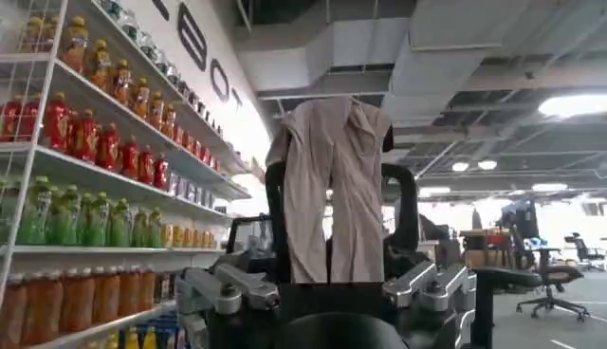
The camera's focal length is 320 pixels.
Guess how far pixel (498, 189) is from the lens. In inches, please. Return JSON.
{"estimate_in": 53.3}
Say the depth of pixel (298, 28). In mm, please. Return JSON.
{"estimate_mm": 790}
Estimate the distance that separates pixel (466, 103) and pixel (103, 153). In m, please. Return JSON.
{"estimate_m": 1.093}
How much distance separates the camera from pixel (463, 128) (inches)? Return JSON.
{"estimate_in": 49.5}
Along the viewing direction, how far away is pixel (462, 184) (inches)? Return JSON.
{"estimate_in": 54.1}
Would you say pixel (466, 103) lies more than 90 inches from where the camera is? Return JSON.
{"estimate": false}
